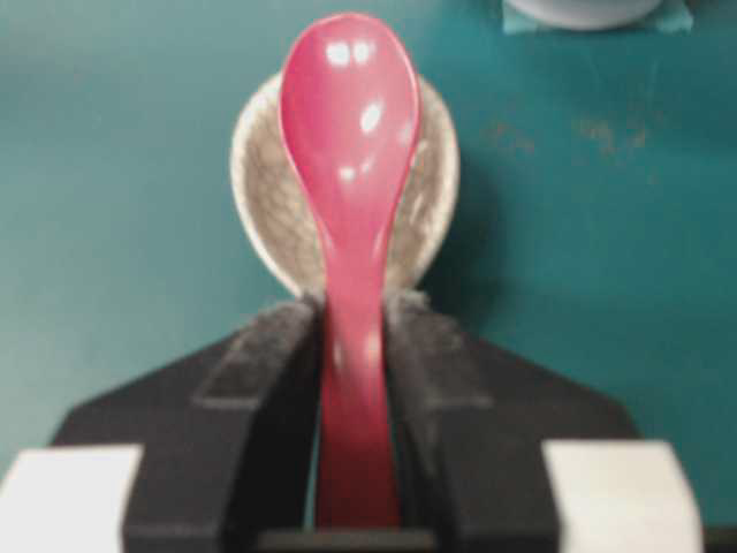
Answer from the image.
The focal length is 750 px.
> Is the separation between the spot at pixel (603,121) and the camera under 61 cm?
yep
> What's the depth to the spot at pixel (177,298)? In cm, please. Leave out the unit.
22.0
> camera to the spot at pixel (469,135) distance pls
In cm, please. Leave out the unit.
24.6
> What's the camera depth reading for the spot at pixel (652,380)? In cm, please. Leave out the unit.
19.6
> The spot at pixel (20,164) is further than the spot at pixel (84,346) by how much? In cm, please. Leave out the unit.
3.9
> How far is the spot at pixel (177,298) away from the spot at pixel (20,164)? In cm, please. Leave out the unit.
8.2
